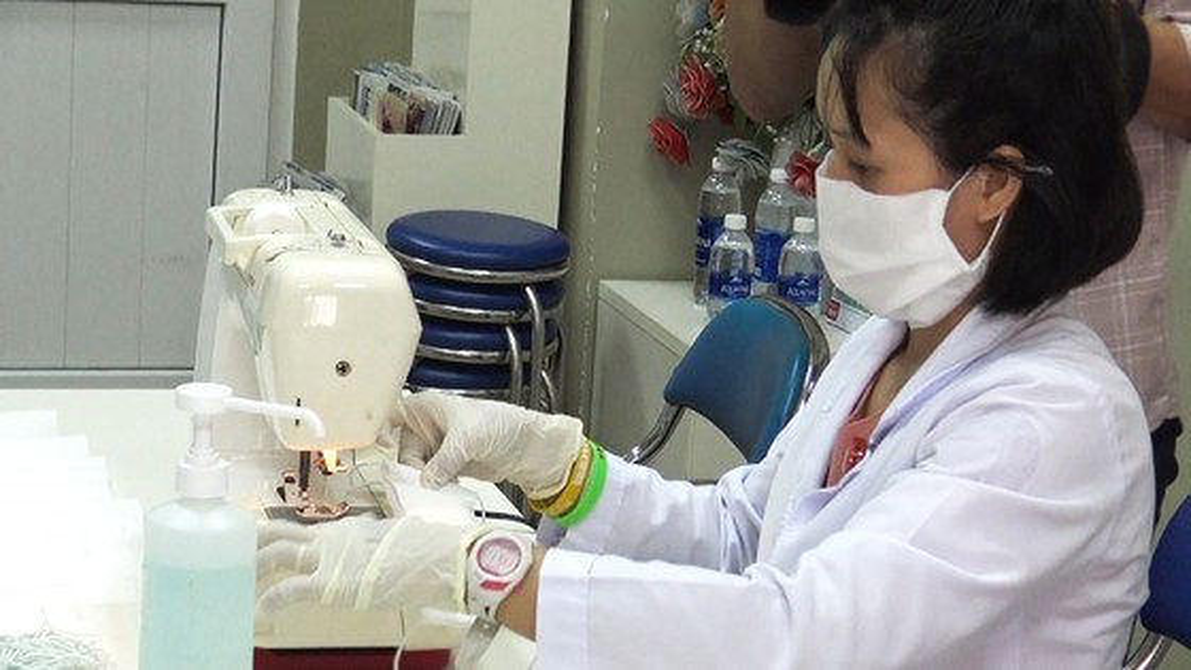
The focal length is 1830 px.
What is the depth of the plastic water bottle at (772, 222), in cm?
322.9
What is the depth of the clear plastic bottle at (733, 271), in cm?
325.2
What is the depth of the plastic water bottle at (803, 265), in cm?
313.5
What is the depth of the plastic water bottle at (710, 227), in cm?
343.4
